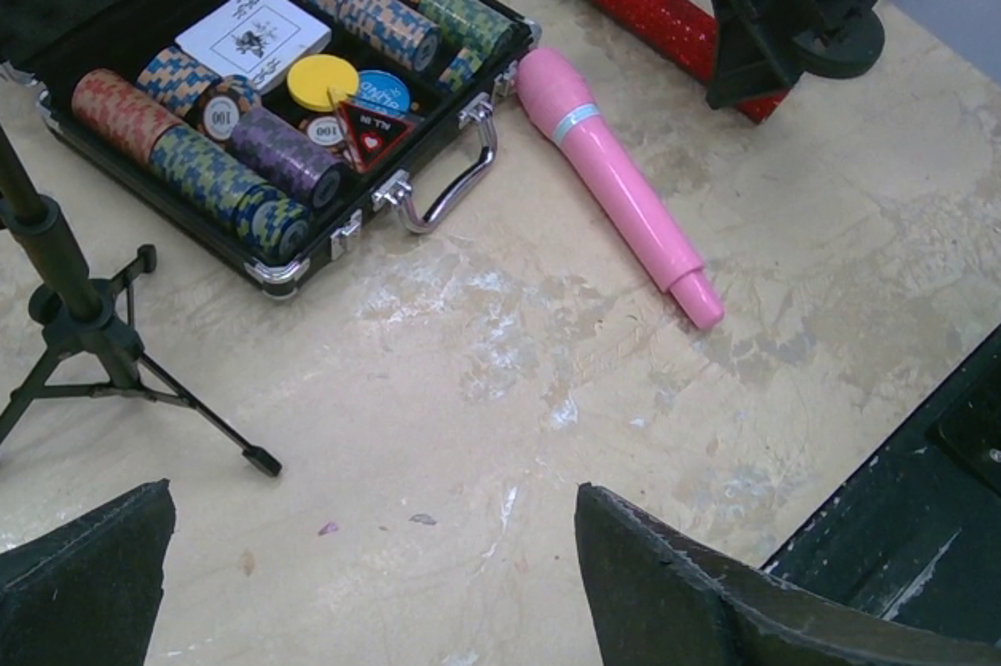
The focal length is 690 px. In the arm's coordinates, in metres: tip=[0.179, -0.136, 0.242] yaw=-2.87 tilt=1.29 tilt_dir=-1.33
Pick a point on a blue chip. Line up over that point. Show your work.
Blue chip: pixel (383, 93)
Spot straight below the gripper: (344, 623)
Gap right in the image ≈ 0.013 m
Gap up in the image ≈ 0.358 m
Image right, in the arm's axes = (cos(yaw), sin(yaw)) = (cos(-2.87), sin(-2.87)) = (-0.963, -0.268)
Image up, in the arm's axes = (-sin(yaw), cos(yaw)) = (0.268, -0.963)
Move = gap right * image right + gap up * image up = 0.013 * (-0.963, -0.268) + 0.358 * (0.268, -0.963) = (0.083, -0.348) m
Goal = tip + move = (0.179, -0.136) + (0.083, -0.348) = (0.262, -0.484) m
Distance to move = sqrt(0.083^2 + (-0.348)^2) = 0.358 m
Lined up before the move (within 0.02 m)? 0.358 >= 0.02, so no
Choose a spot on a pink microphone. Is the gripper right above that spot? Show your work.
Pink microphone: pixel (557, 101)
Spot straight below the gripper: (344, 623)
Gap right in the image ≈ 0.135 m
Gap up in the image ≈ 0.346 m
Image right, in the arm's axes = (cos(yaw), sin(yaw)) = (cos(-2.87), sin(-2.87)) = (-0.963, -0.268)
Image up, in the arm's axes = (-sin(yaw), cos(yaw)) = (0.268, -0.963)
Move = gap right * image right + gap up * image up = 0.135 * (-0.963, -0.268) + 0.346 * (0.268, -0.963) = (-0.037, -0.369) m
Goal = tip + move = (0.179, -0.136) + (-0.037, -0.369) = (0.142, -0.505) m
Distance to move = sqrt((-0.037)^2 + (-0.369)^2) = 0.371 m
Lined up (within 0.02 m)? 0.371 >= 0.02, so no
